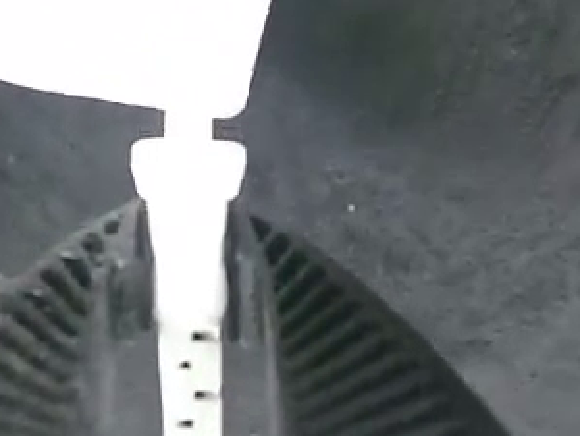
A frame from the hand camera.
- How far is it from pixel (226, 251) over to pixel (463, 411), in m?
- About 0.048 m, straight-line.
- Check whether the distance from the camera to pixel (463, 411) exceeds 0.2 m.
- nope
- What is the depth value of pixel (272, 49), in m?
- 0.146 m from the camera.
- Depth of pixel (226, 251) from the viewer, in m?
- Looks like 0.130 m.
